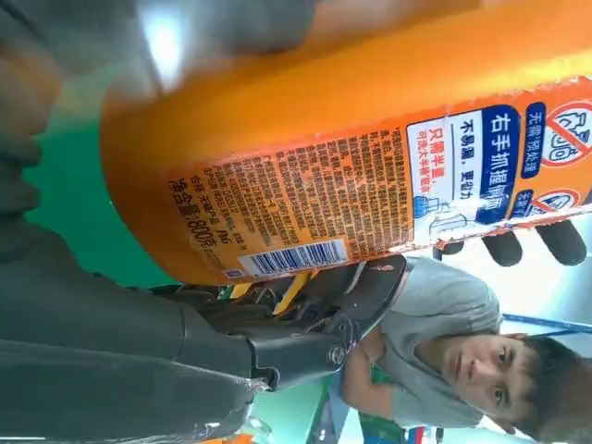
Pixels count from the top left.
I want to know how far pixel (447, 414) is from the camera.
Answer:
The camera is 859 millimetres from pixel (447, 414).
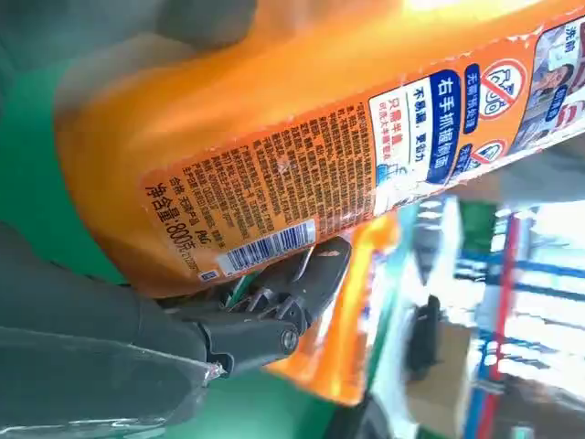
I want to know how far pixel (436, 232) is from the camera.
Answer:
The camera is 965 millimetres from pixel (436, 232).
